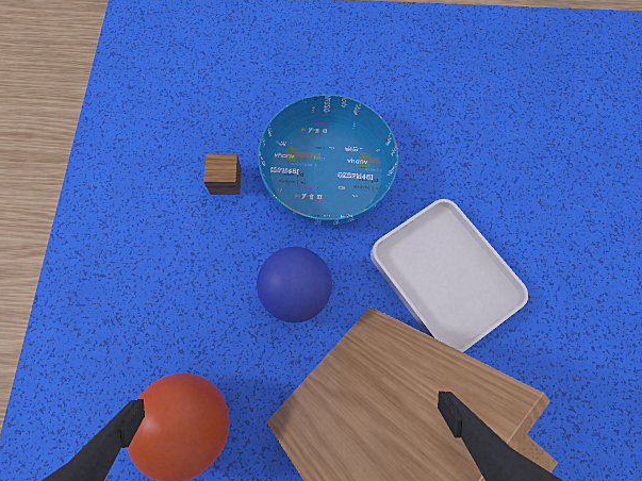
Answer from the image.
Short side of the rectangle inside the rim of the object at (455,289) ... 8 cm
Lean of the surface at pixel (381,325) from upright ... 35°
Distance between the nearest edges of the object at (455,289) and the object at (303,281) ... 4 cm
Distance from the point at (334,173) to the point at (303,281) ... 12 cm
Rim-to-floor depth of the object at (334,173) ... 3 cm
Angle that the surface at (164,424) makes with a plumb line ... 82°
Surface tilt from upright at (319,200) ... 90°
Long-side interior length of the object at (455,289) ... 10 cm
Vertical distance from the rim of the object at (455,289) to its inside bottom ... 1 cm
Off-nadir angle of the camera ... 17°
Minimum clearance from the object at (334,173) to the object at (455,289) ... 2 cm
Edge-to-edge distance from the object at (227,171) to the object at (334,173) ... 2 cm
